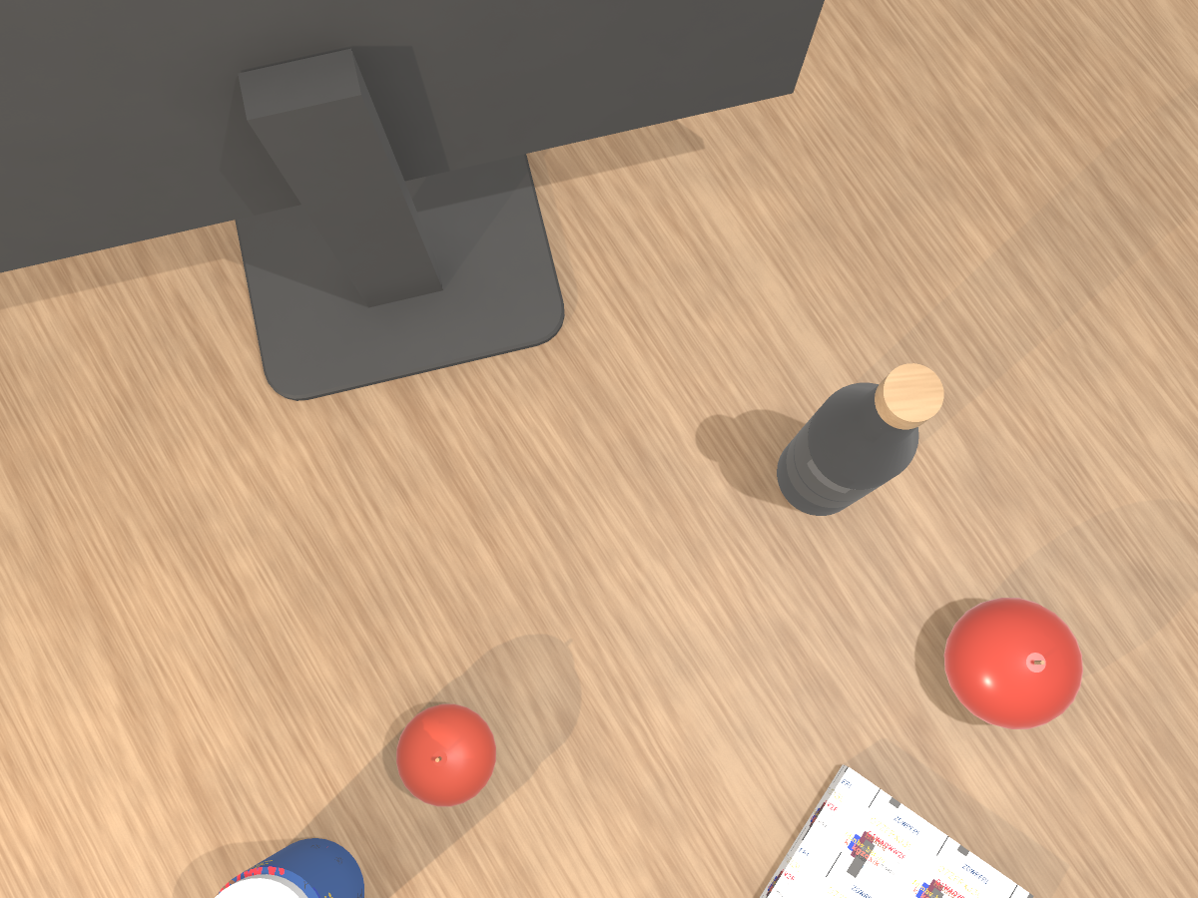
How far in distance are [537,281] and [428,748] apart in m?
0.332

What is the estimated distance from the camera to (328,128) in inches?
20.67

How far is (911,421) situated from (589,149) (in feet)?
1.265

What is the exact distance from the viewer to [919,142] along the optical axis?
80.2 centimetres

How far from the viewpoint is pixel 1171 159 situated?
799mm

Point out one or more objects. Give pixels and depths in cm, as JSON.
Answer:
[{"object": "bottle", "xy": [858, 440], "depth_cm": 58.2}]

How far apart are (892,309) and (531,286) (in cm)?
26.3

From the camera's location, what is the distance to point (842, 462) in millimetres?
603

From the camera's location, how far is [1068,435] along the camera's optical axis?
75.7cm

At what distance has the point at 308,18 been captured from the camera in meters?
0.482

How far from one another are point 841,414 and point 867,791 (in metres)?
0.264

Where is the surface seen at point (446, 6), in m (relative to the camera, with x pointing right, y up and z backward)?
(-0.071, 0.207, -0.498)

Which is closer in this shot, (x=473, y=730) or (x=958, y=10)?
(x=473, y=730)

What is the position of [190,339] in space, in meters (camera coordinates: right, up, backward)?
(-0.297, 0.079, -0.772)

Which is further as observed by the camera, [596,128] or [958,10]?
[958,10]

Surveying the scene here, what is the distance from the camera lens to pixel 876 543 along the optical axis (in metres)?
0.742

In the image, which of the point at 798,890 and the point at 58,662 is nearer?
the point at 798,890

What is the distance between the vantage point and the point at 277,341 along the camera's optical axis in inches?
29.96
